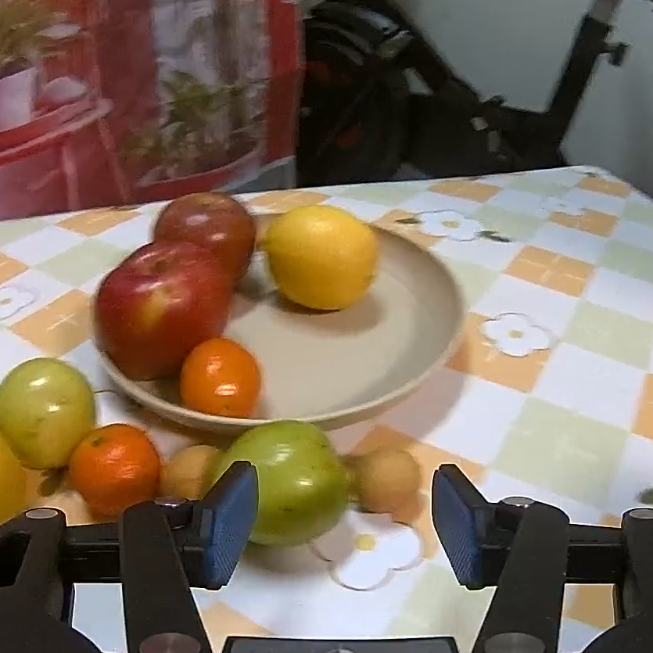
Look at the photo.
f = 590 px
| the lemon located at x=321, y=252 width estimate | 6.2 cm |
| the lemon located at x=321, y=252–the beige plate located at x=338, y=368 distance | 6.0 cm |
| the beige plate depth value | 28.9 cm |
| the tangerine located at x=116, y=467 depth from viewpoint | 20.3 cm |
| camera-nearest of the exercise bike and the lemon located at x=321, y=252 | The lemon |
